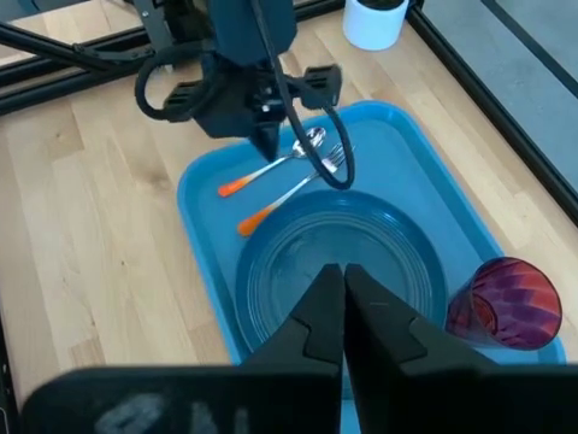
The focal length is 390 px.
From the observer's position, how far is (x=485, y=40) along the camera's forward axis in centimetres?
187.3

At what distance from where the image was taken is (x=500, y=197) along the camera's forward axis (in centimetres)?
52.8

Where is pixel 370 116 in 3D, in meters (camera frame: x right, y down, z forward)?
(0.122, -0.150, 0.582)

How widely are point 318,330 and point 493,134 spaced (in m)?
0.604

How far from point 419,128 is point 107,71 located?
47.9cm

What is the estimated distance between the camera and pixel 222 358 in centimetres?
44.5

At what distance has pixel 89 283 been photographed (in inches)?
19.21

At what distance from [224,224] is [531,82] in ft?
6.051

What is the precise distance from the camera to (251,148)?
55.4cm

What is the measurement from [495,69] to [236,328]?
1.879m

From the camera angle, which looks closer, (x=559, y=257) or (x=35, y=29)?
(x=559, y=257)

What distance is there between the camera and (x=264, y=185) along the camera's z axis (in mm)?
540

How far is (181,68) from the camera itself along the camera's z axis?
0.638 m

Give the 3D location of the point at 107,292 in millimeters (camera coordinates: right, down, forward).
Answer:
(-217, 90, 483)

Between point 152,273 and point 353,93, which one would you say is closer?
point 152,273

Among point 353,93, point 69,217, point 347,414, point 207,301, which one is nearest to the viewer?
point 347,414

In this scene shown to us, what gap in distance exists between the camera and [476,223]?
48.7 cm
